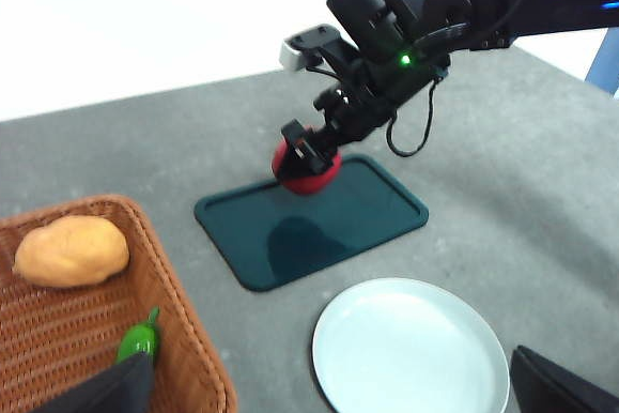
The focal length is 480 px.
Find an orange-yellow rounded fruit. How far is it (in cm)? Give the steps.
Location: (70, 251)
Edges: (71, 215), (71, 287)
Apparent span = 287 − 215 = 72 px
Real span ≈ 6.6 cm
Depth = focal length × real span / apparent span = 480 × 6.6 / 72 = 44.0 cm
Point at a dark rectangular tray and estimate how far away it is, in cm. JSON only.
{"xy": [309, 217], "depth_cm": 60.6}
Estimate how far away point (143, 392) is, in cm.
11.7
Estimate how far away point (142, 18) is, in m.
0.702
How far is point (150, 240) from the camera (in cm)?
46.3
